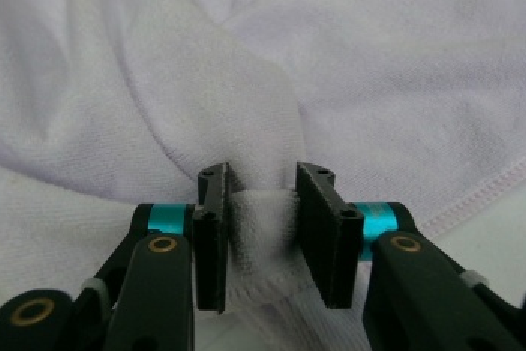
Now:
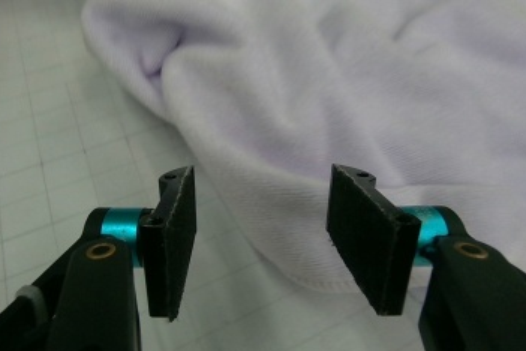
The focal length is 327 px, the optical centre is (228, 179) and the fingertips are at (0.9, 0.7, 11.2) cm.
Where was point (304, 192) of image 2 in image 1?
[65, 225]
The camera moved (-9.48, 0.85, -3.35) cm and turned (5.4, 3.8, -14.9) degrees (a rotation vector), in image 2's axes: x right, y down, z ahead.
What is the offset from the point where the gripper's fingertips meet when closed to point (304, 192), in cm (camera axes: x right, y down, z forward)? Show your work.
In image 1: (65, 225)
Lens distortion: small
Without the rotation = (65, 225) rotated by (-5.4, -3.8, 14.9) degrees = (24, 210)
Disparity in x = 24 − 304 = -280 px
Pixels from centre = 24 − 228 = -204 px
Depth = (focal length × move right − pixels from centre × move ahead) ÷ disparity = (327 × (-9.48) − (-204) × (-3.35)) ÷ (-280) = (-3099.96 − 683.4) ÷ (-280) = -3783.36 ÷ (-280) = 13.5 cm
Right of the camera = (x − centre x) × depth ÷ focal length = (304 − 228) × 13.5 ÷ 327 = 3.1 cm
Down from the camera = (y − centre y) × depth ÷ focal length = (192 − 179) × 13.5 ÷ 327 = 0.5 cm
From the fingertips = (right, down, depth) − fingertips = (3.1, 0.5, 13.5) − (0.9, 0.7, 11.2) = (2.2, -0.2, 2.3) cm
Between the fingers? no
